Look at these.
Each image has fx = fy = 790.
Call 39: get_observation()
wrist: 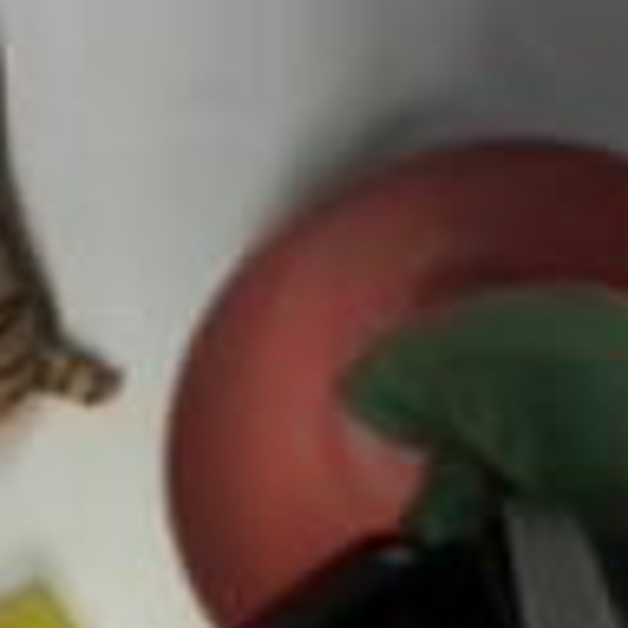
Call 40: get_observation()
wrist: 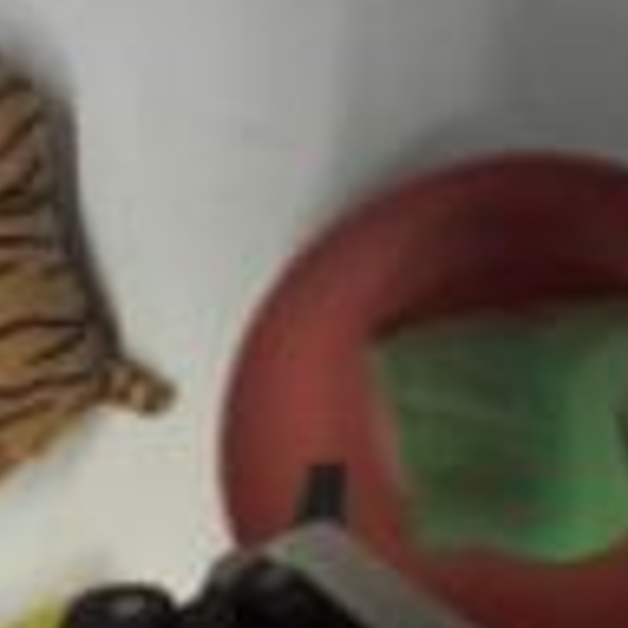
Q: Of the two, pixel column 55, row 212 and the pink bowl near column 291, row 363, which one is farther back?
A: Pixel column 55, row 212
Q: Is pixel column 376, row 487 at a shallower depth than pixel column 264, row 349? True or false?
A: False
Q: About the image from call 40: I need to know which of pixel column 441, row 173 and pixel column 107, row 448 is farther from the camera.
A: Pixel column 107, row 448
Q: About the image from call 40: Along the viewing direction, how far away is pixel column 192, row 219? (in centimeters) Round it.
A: ~28 cm
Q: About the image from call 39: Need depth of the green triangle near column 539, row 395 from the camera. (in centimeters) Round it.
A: ~12 cm
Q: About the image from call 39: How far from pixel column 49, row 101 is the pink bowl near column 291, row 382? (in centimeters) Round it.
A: ~11 cm
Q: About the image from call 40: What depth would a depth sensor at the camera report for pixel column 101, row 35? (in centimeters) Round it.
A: ~27 cm
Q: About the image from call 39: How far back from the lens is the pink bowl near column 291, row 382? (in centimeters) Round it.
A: ~24 cm
